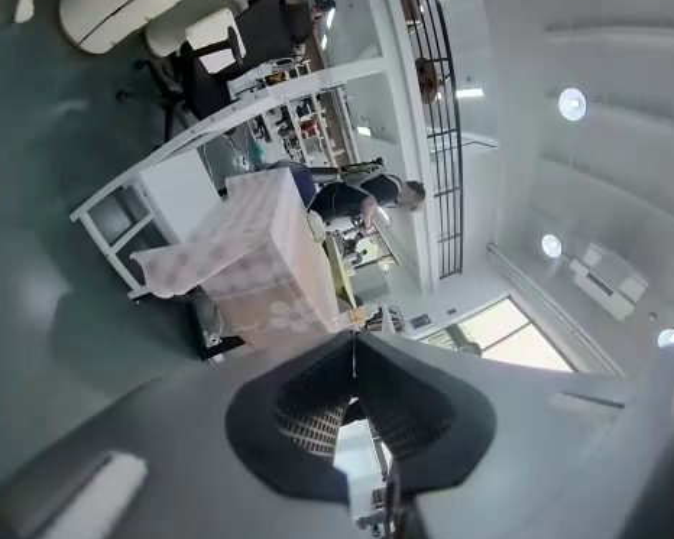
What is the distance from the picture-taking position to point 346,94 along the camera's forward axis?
2.754 meters

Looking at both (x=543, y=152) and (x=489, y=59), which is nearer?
(x=489, y=59)

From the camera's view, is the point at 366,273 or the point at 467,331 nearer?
the point at 467,331

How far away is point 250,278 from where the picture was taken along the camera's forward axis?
60.1cm

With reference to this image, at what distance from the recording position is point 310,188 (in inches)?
62.55

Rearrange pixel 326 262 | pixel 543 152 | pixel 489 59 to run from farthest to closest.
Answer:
pixel 543 152 → pixel 489 59 → pixel 326 262

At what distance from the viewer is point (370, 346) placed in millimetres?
94

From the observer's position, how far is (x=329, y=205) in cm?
184.0

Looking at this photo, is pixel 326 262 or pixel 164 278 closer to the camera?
pixel 164 278

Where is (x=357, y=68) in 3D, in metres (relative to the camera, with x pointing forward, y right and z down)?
(2.291, 0.242, -2.821)

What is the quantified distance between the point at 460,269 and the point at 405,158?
11.887ft

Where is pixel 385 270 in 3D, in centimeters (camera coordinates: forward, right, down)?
(619.1, 137.5, 6.2)

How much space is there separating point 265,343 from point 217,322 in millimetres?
626

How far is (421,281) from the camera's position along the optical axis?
5227 mm

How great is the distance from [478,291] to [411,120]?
14.283 ft

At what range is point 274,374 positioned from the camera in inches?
2.94

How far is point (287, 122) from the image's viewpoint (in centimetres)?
304.6

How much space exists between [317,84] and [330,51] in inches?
113.73

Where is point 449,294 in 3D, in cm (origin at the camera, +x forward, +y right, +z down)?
(519.8, 281.1, 70.1)

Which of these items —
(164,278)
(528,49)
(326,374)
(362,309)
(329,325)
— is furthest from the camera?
(528,49)

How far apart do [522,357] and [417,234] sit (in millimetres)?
3515

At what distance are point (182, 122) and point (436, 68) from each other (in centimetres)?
391.8

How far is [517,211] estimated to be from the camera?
13.696ft
